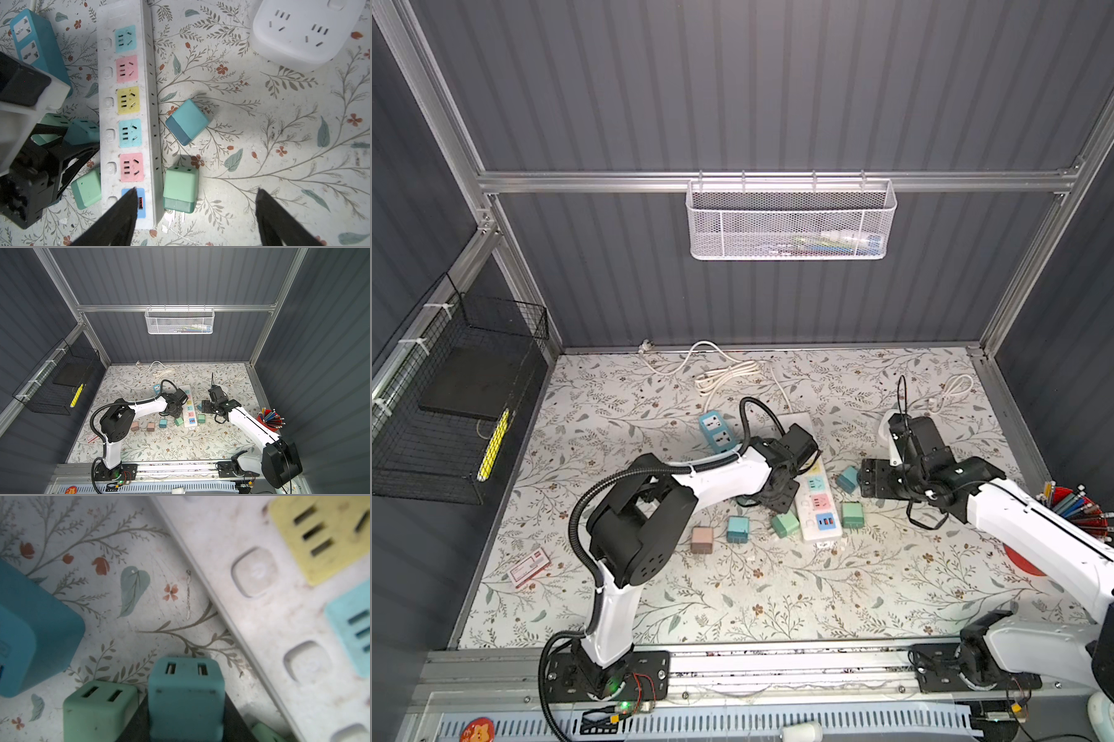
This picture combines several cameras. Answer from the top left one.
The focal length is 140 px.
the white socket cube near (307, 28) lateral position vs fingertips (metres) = right 0.124
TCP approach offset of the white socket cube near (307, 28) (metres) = 0.119
